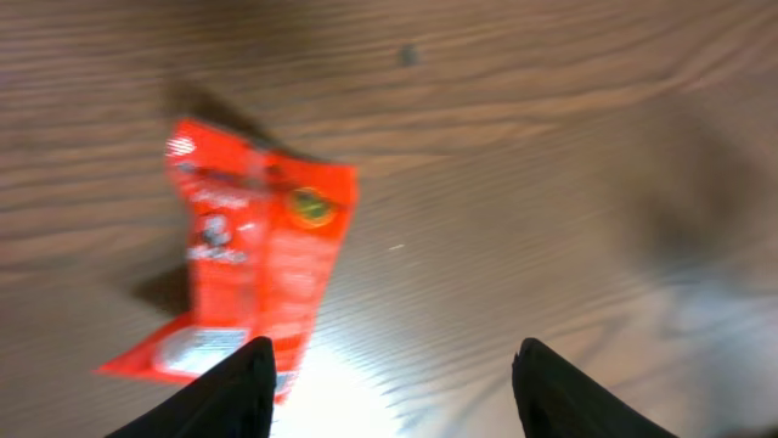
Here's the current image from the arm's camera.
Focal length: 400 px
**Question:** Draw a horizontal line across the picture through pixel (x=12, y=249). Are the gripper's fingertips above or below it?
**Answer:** Below.

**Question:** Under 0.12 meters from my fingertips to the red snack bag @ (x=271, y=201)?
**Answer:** Nope.

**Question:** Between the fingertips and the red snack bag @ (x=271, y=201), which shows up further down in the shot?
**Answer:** The fingertips.

